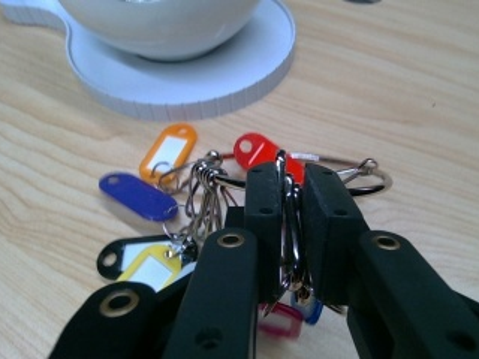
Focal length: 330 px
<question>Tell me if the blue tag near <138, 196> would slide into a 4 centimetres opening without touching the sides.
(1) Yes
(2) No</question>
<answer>(1)</answer>
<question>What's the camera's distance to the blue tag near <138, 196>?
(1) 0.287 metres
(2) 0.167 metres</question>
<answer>(2)</answer>
